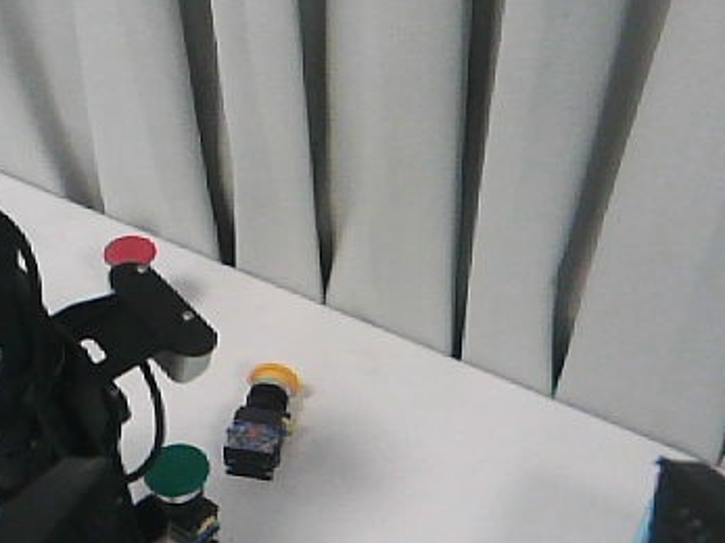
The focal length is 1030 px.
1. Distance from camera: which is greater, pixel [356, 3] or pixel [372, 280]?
pixel [372, 280]
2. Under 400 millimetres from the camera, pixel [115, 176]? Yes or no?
no
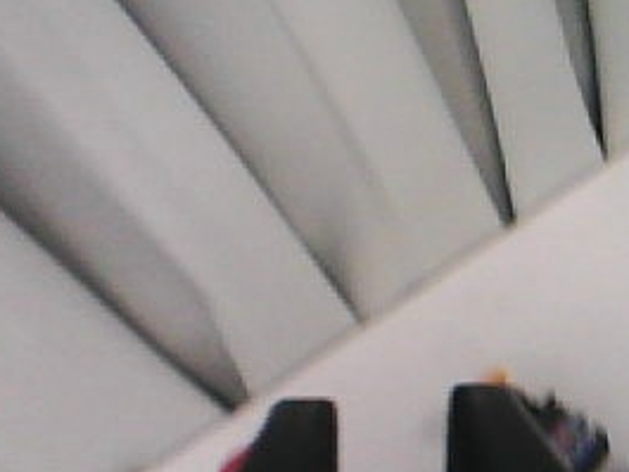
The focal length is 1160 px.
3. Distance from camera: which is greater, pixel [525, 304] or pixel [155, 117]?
pixel [525, 304]
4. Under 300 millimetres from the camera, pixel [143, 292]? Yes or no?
no
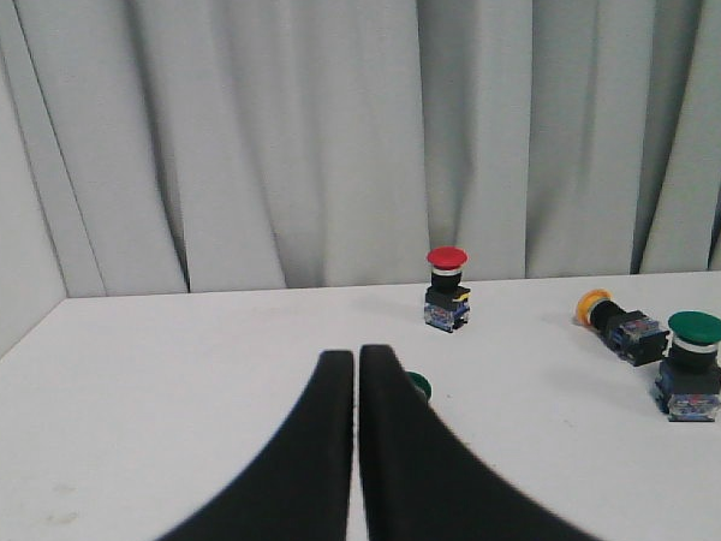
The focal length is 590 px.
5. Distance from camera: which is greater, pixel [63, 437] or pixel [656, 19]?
pixel [656, 19]
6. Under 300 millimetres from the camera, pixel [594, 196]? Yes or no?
no
